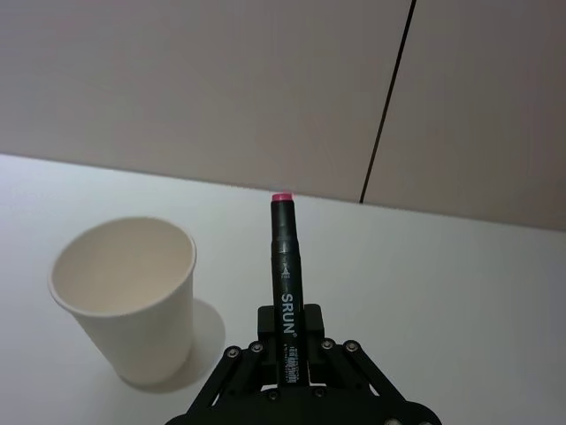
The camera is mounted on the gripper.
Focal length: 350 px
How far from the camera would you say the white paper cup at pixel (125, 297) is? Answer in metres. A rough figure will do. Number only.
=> 0.28
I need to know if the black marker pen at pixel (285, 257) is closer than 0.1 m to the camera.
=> No
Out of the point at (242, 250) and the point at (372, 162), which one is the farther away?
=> point at (372, 162)
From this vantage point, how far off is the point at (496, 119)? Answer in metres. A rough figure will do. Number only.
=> 0.38
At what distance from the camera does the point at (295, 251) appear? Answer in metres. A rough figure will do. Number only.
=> 0.17
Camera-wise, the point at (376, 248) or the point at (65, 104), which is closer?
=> point at (376, 248)
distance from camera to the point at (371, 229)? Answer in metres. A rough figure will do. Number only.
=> 0.40
